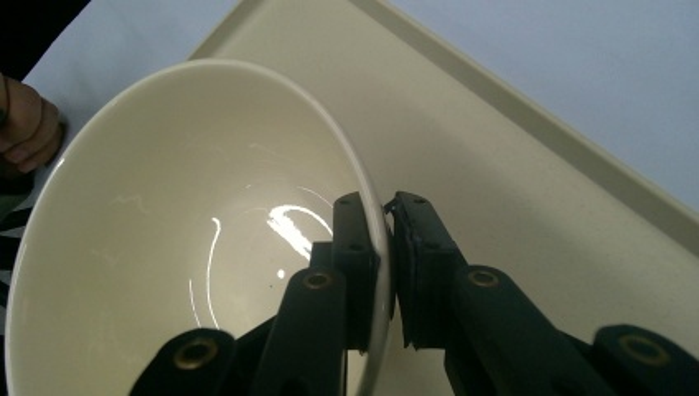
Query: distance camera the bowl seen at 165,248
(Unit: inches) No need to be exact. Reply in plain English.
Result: Looking through the camera, the bowl seen at 165,248 is about 6 in away.
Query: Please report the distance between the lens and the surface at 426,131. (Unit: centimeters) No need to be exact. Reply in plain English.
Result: The distance between the lens and the surface at 426,131 is 18 cm.
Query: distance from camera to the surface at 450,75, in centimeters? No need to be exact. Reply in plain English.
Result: The camera is separated from the surface at 450,75 by 19 cm.
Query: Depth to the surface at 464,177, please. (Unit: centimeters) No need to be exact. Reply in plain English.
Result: From the lens, the surface at 464,177 is about 17 cm away.
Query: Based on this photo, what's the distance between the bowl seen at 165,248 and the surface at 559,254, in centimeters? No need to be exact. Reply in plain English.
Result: As the crow flies, the bowl seen at 165,248 to the surface at 559,254 is 16 cm.
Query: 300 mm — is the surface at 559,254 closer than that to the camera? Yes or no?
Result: yes
